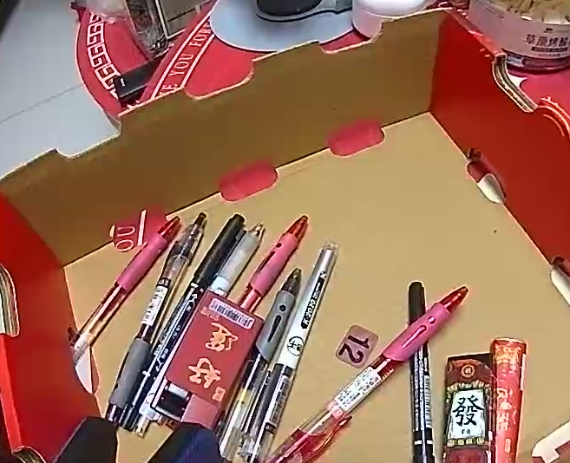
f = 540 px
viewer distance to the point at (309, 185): 34.1cm
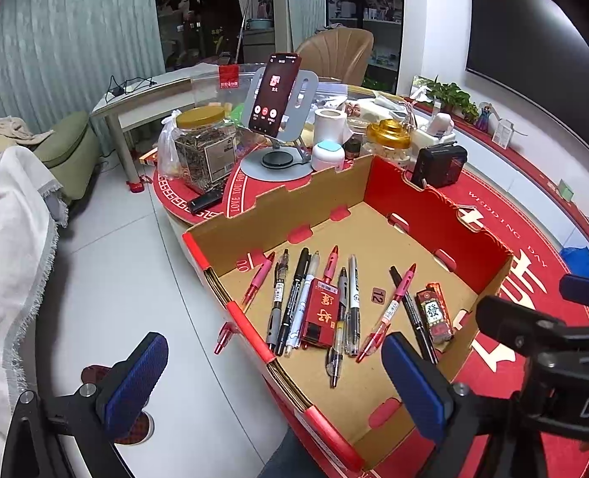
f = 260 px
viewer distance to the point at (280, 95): 38.4cm
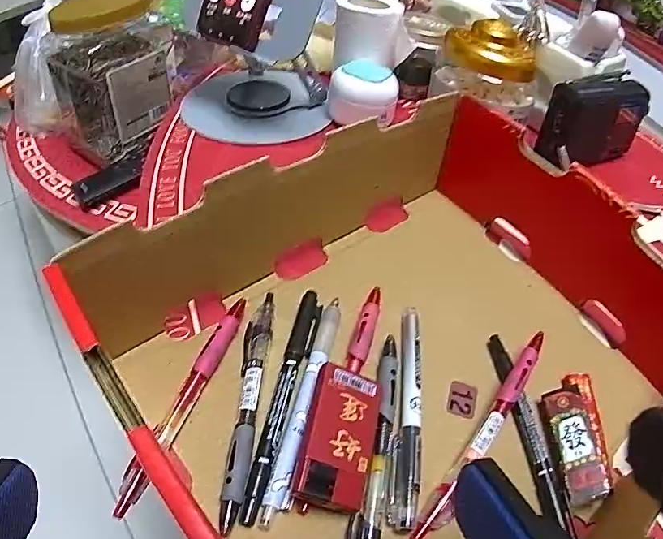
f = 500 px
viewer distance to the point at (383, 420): 24.3cm
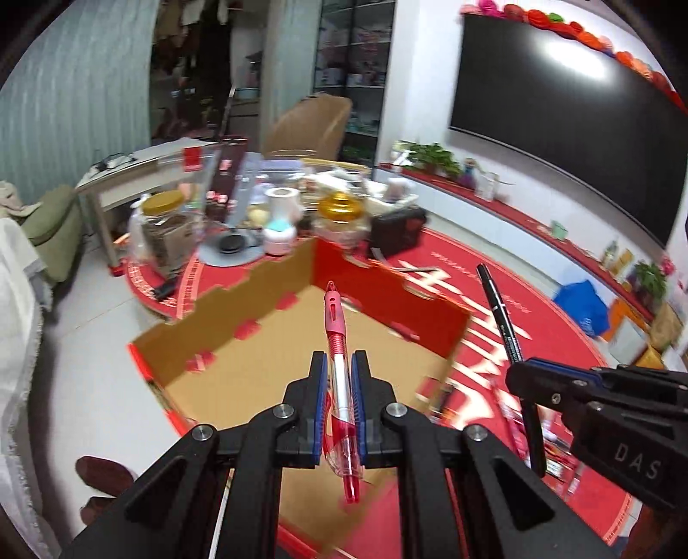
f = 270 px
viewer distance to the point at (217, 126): 274.7cm
